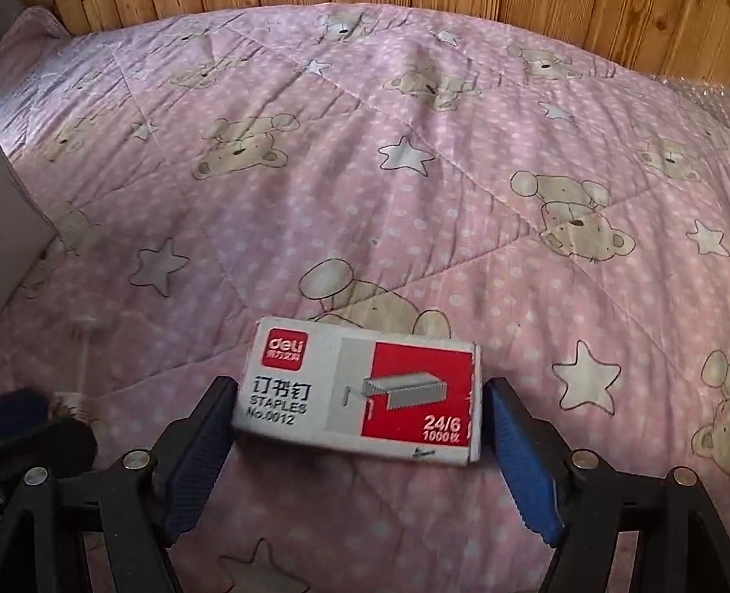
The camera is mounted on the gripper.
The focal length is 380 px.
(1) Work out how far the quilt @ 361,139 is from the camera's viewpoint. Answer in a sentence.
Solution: I'd estimate 18.8 cm.
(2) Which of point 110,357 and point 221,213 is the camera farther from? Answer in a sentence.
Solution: Point 221,213 is the farther one.
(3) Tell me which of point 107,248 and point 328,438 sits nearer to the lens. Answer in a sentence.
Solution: Point 328,438 is in front.
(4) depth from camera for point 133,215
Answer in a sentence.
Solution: It's about 16.4 cm away.
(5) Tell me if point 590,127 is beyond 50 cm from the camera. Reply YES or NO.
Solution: NO
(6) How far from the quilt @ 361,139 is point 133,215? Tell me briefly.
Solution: Close to 12.4 cm.
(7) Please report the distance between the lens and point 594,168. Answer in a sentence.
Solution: The camera is 18.0 cm from point 594,168.
